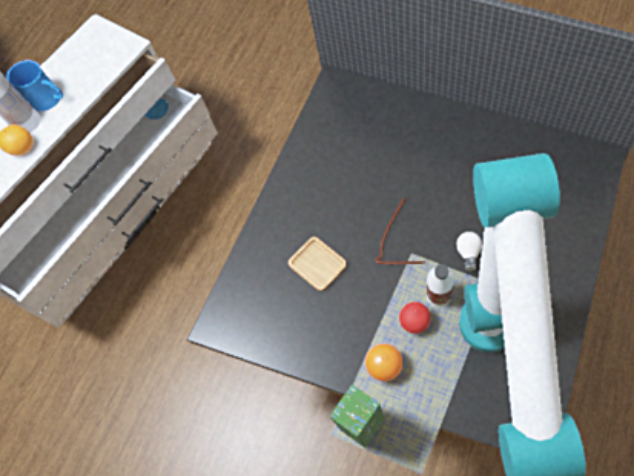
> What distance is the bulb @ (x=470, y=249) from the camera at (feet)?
4.7
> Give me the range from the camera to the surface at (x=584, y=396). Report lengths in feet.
6.2
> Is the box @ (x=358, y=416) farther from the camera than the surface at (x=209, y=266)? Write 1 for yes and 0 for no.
0
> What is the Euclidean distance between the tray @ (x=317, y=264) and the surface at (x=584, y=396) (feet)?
3.3
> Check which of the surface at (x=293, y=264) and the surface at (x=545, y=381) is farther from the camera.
surface at (x=293, y=264)
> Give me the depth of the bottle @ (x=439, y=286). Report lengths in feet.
4.3
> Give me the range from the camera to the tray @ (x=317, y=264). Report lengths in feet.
5.0
